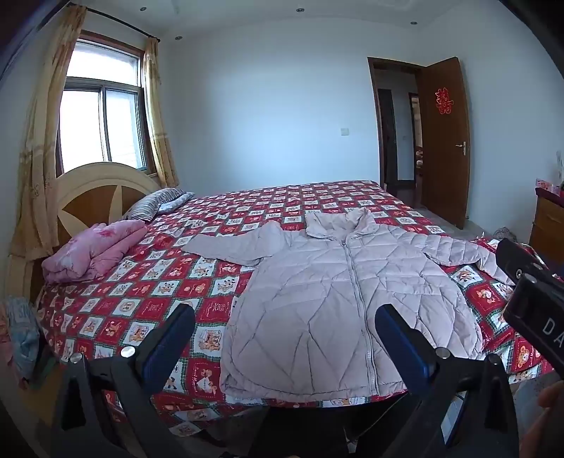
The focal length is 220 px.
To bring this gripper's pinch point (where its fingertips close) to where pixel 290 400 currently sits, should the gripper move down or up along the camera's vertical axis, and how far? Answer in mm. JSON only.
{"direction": "down", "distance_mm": 179}

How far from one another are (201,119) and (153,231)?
178.9cm

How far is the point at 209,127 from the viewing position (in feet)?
7.212

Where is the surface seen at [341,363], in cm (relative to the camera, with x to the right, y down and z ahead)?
(7.9, 16.4, 26.1)

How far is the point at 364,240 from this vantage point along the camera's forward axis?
22.92 inches

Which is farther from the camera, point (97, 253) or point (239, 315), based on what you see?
point (97, 253)

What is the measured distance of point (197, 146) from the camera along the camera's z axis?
7.481ft

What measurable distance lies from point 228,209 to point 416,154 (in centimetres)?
424.9

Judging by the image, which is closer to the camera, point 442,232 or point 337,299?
point 337,299

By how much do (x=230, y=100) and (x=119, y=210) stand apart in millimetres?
1704

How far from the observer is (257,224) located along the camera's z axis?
0.913 meters

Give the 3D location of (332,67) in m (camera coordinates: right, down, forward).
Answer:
(0.561, -2.044, 1.888)

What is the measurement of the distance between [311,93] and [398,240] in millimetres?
2259

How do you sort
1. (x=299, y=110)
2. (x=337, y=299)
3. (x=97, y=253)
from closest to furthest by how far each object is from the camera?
(x=337, y=299)
(x=97, y=253)
(x=299, y=110)

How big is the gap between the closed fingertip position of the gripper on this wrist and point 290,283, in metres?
0.318

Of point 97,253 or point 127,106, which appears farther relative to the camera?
point 127,106

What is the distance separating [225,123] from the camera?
218.8cm

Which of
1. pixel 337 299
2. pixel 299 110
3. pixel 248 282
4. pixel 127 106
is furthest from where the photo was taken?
pixel 299 110

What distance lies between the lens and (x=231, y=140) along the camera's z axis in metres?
2.277

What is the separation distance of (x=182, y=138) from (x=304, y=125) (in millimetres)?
1464

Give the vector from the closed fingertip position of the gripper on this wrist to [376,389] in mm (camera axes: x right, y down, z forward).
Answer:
(126, 165, 99)

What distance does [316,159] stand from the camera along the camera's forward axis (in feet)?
7.793

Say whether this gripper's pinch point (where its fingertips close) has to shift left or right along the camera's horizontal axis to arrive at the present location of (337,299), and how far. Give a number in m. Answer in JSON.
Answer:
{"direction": "right", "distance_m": 0.094}

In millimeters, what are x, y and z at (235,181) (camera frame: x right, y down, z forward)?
(-568, -725, 2471)

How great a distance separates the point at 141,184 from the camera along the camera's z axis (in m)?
1.540

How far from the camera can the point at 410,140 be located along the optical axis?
3.590m

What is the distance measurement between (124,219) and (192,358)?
136.5 centimetres
